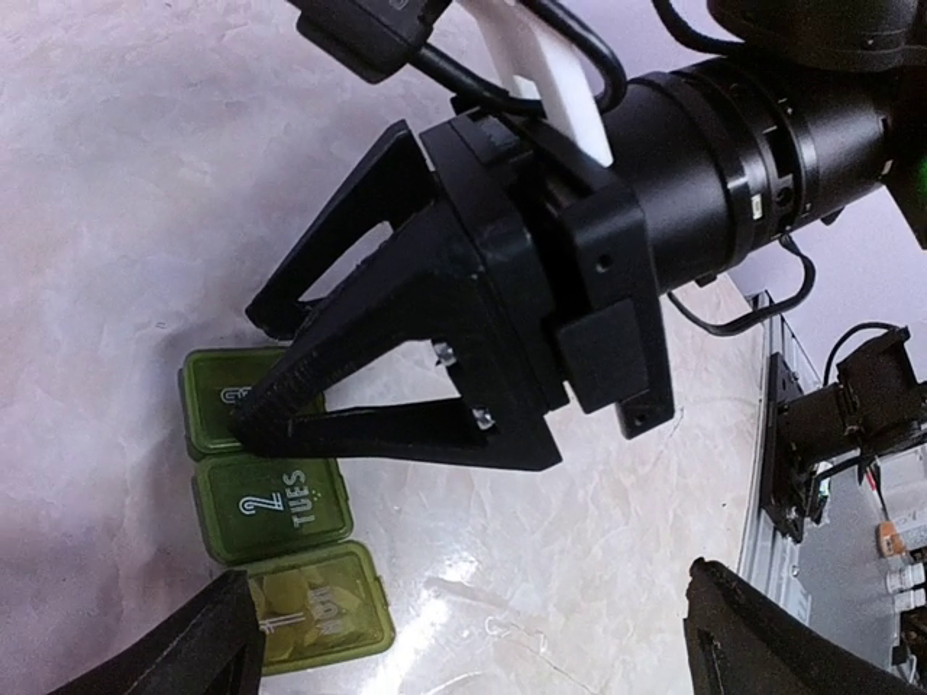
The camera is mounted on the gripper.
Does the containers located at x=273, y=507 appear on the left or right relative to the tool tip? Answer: Left.
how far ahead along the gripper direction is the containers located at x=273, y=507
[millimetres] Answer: 29 millimetres.
